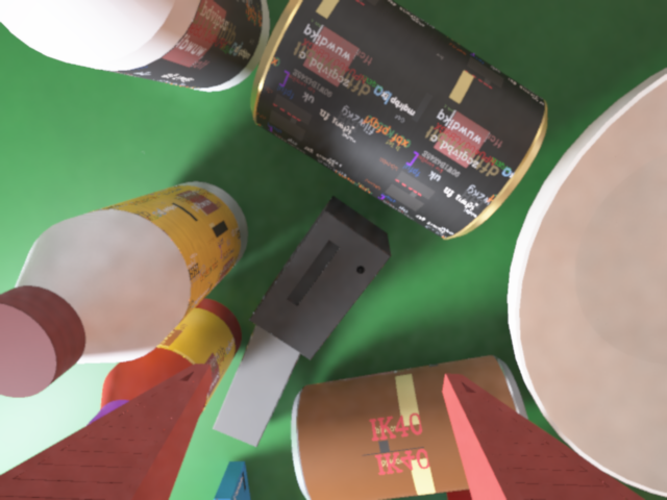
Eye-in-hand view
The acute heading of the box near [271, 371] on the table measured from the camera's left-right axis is 67°.
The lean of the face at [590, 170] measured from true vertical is 59°.
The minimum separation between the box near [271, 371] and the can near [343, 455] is 0.9 centimeters.
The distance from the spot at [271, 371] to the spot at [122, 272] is 13.4 centimeters.
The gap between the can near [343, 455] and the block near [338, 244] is 2.8 centimeters.
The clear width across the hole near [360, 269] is 0.4 centimeters.
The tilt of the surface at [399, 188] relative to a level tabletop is 44°.
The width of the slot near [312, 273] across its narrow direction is 0.7 centimeters.
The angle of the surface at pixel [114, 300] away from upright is 30°.
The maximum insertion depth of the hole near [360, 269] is 0.8 centimeters.
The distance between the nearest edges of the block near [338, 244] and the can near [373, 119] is 1.7 centimeters.
